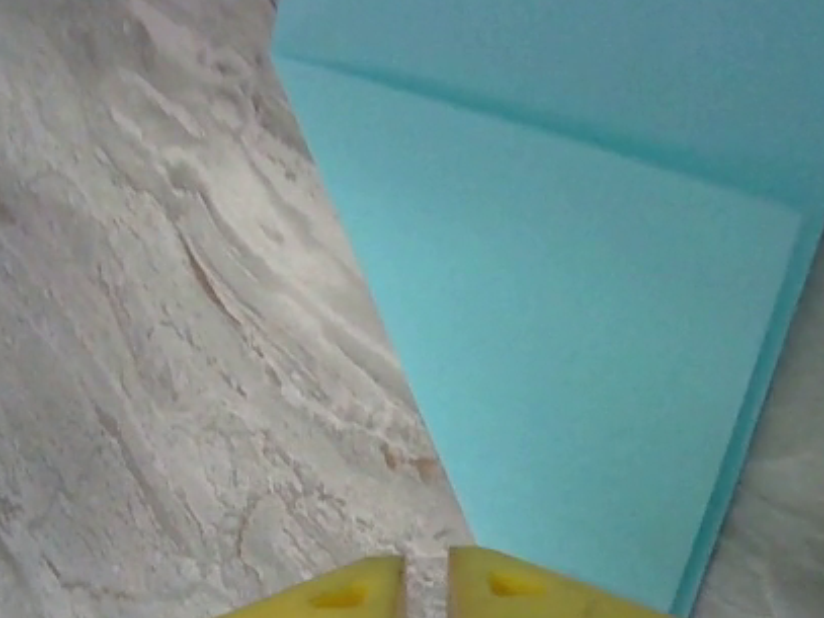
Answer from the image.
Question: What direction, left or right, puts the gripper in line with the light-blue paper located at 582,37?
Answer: Right

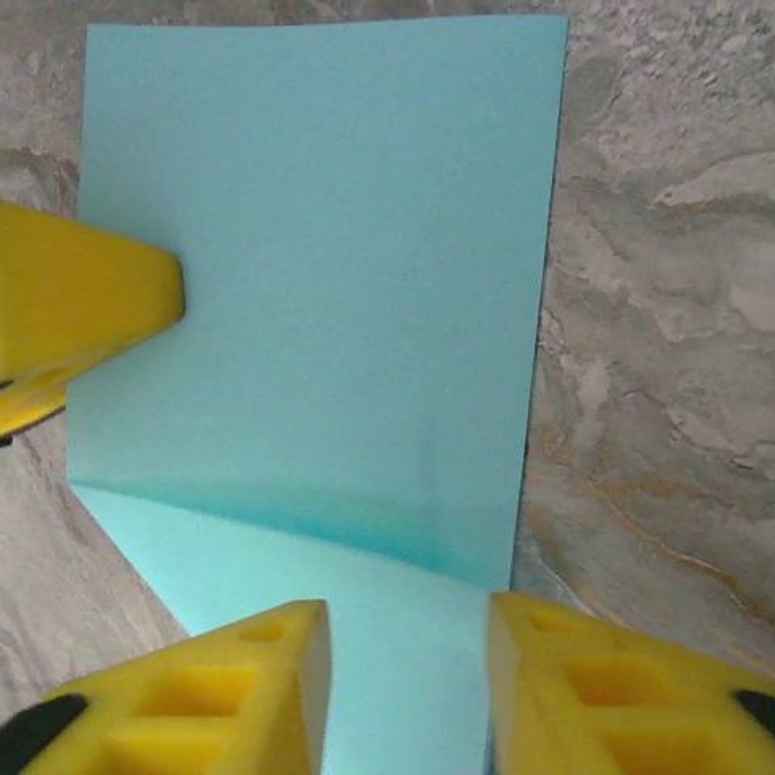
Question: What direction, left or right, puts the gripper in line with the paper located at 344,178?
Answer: Left

